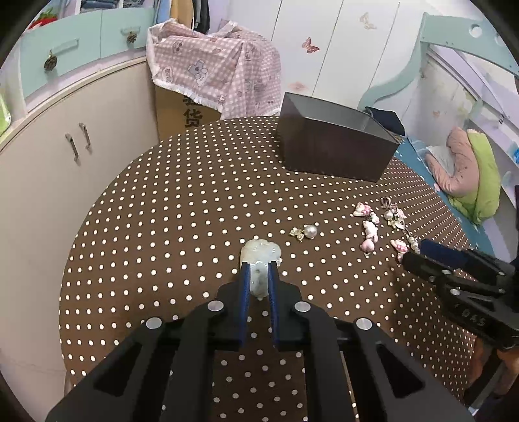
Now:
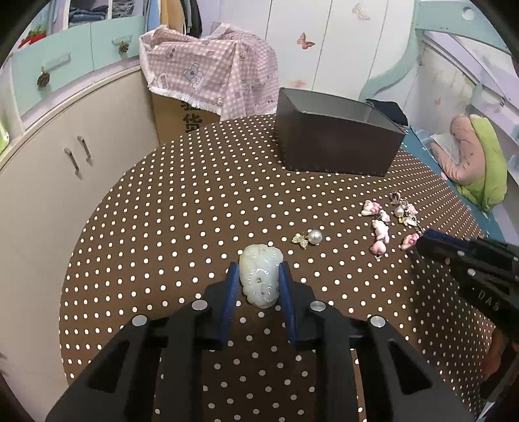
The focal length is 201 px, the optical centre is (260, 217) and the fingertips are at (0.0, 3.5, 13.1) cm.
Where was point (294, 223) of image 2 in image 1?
[292, 218]
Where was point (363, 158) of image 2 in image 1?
[357, 164]
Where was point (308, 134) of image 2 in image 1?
[309, 138]
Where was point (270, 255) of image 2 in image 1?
[269, 250]
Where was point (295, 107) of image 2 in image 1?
[299, 112]
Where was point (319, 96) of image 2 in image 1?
[322, 103]
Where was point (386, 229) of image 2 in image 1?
[375, 230]
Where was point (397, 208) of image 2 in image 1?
[387, 212]
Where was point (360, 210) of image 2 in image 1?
[352, 211]
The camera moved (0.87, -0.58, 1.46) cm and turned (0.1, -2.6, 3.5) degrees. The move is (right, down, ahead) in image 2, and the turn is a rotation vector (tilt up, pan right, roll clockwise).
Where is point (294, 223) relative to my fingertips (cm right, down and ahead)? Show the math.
Same point in image 1: (292, 218)
Lens distortion: small
Corrected for the turn = (292, 218) rotated by (-0.1, 2.6, -3.5) degrees = (301, 216)
Disparity in x = 301 − 294 = 7 px, too small to triangulate
Depth by eye ≈ 16.6 cm
Right of the camera = (x − centre x) × depth / focal length = (294 − 260) × 16.6 / 201 = 2.8 cm
Down from the camera = (y − centre y) × depth / focal length = (223 − 217) × 16.6 / 201 = 0.5 cm
Offset = (right, down, depth) − fingertips = (2.8, 0.5, 16.6) − (0.0, 3.5, 13.1) = (2.8, -3.0, 3.5) cm
Between the fingers? no
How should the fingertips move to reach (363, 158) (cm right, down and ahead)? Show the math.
Same point in image 1: (357, 164)
Lens distortion: too large to triangulate
Depth by eye ≈ 20.4 cm
Right of the camera ≈ 11.9 cm
Down from the camera ≈ -6.9 cm
Offset = (right, down, depth) − fingertips = (11.9, -6.9, 20.4) − (0.0, 3.5, 13.1) = (11.9, -10.4, 7.3) cm
Between the fingers? no
